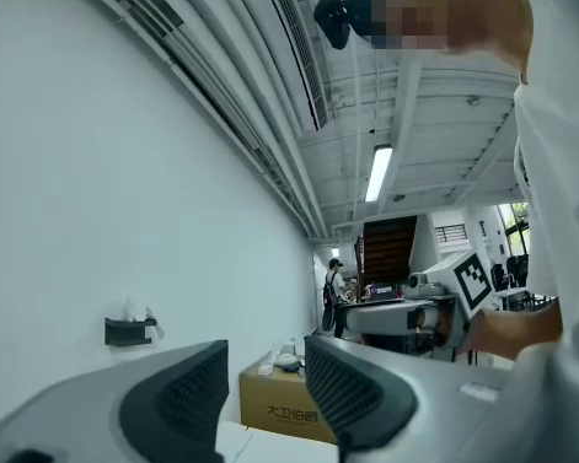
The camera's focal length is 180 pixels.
1. Determine whether point (384, 139) is positioned at a distance of less than 5 m from the camera.
yes
2. How far is point (416, 178) from where the picture was taken? Answer in metres. No need to be exact.
approximately 2.9 m
3. What's the camera's distance to point (379, 224)? Answer in metres. No need to be exact.
approximately 4.3 m
4. Point (266, 377) — depth? Answer in metres. No need to be exact.
approximately 1.0 m
5. How far off is point (312, 202) from whoever took this picture? Answer in metres. No need to be exact.
approximately 2.8 m
